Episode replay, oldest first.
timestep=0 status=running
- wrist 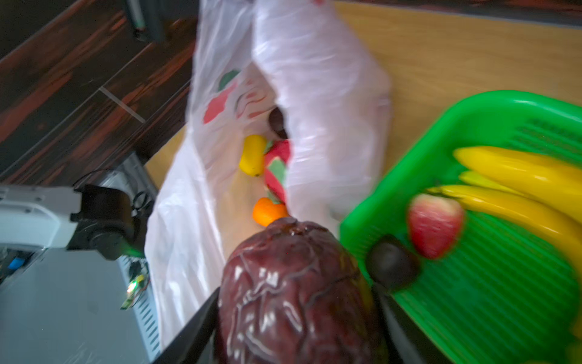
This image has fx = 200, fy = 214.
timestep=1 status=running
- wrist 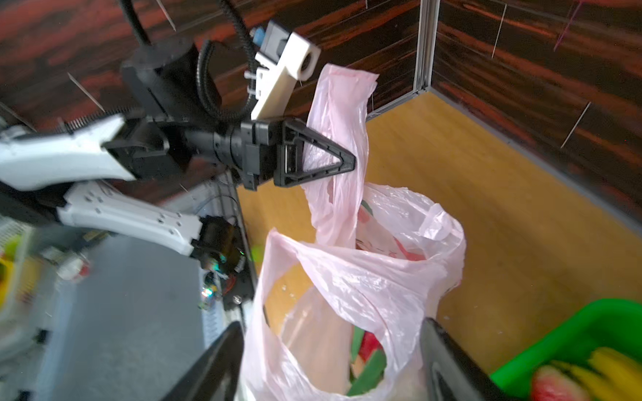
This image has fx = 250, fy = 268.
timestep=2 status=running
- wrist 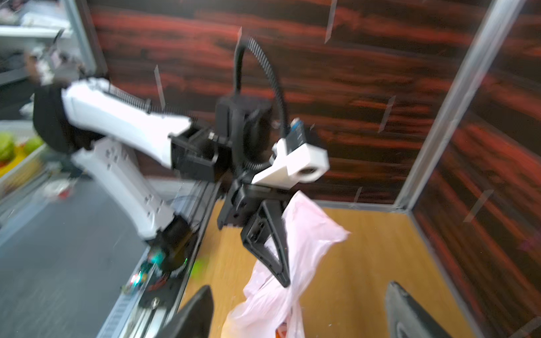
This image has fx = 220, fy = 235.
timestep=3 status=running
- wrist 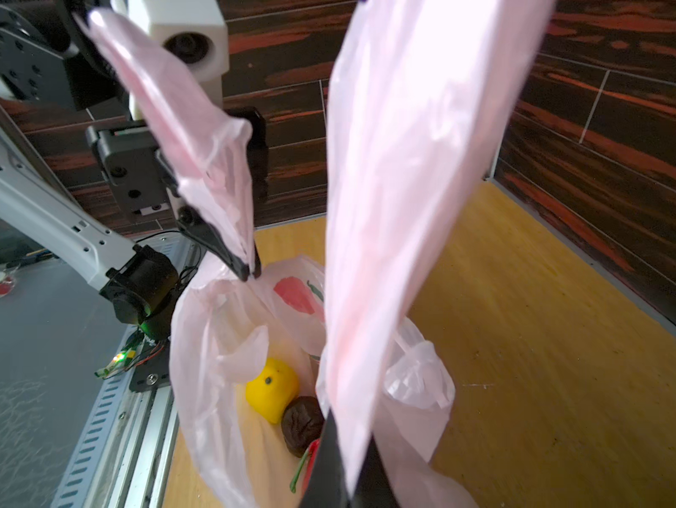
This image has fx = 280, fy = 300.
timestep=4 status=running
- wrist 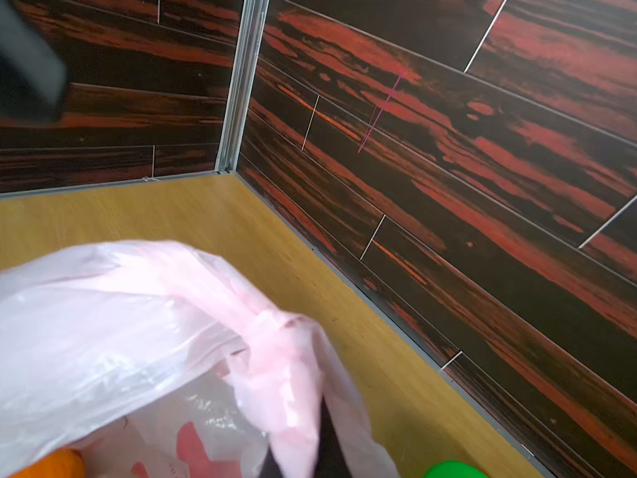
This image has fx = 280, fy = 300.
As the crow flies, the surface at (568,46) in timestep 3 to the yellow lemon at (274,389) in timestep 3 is 0.70 meters.
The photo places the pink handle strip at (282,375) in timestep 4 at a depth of 0.07 meters.
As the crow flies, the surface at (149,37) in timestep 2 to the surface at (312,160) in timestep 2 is 0.61 meters.
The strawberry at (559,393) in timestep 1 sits 0.32 meters from the camera.
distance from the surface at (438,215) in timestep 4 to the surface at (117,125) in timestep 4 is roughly 0.63 meters
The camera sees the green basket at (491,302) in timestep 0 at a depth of 0.23 meters.
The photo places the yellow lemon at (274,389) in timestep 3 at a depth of 0.33 meters.
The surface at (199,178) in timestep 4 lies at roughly 0.65 meters from the camera.
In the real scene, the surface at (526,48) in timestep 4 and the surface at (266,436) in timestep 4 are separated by 0.45 meters, point to point.
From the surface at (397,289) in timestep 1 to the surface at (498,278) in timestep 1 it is 0.41 meters.
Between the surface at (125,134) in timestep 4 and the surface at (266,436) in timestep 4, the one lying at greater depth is the surface at (125,134) in timestep 4.
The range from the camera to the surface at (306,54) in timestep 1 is 0.22 meters.
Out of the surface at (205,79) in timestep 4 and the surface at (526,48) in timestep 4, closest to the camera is the surface at (526,48) in timestep 4.
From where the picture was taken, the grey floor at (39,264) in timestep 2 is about 0.61 meters away.
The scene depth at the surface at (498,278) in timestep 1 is 0.46 meters.
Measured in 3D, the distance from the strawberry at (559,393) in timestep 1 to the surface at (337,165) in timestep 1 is 0.41 meters.
